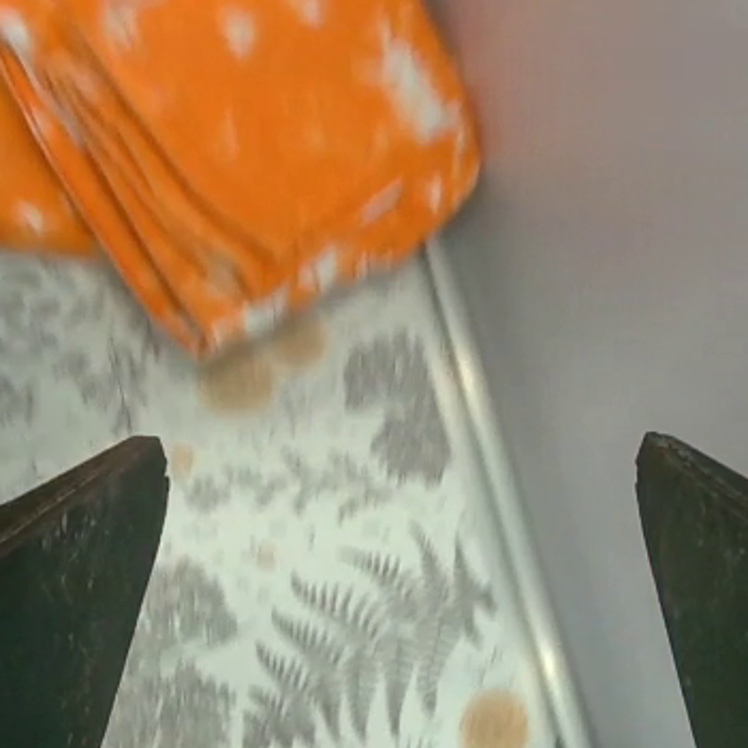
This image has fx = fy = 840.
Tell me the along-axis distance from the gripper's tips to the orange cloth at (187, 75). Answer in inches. 11.2
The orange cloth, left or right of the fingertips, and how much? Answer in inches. 4.3 to the left
